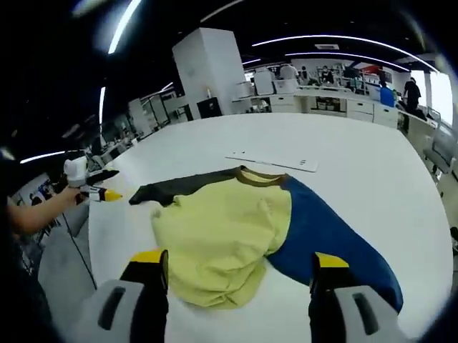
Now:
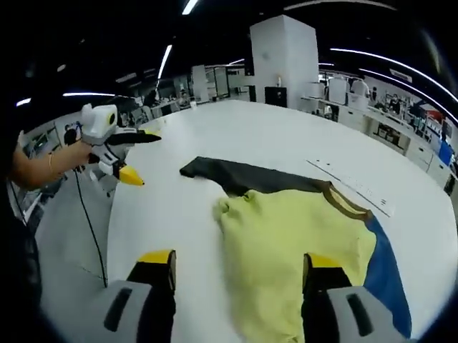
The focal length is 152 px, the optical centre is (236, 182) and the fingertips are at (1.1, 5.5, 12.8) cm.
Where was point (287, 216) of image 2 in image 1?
[204, 205]
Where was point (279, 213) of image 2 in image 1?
[199, 205]
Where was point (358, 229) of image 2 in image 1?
[271, 192]
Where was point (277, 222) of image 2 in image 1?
[197, 212]
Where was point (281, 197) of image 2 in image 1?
[200, 193]
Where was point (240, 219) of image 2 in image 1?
[168, 220]
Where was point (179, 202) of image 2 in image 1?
[131, 225]
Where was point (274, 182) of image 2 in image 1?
[194, 184]
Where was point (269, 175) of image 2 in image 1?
[191, 180]
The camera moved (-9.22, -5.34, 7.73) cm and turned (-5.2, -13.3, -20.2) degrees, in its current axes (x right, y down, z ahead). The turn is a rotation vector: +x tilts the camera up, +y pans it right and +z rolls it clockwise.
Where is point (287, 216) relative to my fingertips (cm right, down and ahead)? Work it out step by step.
In image 1: (204, 205)
Lens distortion: too large to triangulate
Depth ≈ 25.5 cm
Right of the camera ≈ 9.1 cm
Down from the camera ≈ 6.1 cm
Offset = (right, down, depth) - fingertips = (9.1, 6.1, 25.5) - (1.1, 5.5, 12.8) = (8.0, 0.6, 12.7) cm
Between the fingers? no
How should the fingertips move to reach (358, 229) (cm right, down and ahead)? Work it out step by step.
In image 1: (271, 192)
Lens distortion: too large to triangulate
Depth ≈ 18.9 cm
Right of the camera ≈ 21.1 cm
Down from the camera ≈ 8.0 cm
Offset = (right, down, depth) - fingertips = (21.1, 8.0, 18.9) - (1.1, 5.5, 12.8) = (20.0, 2.5, 6.1) cm
Between the fingers? no
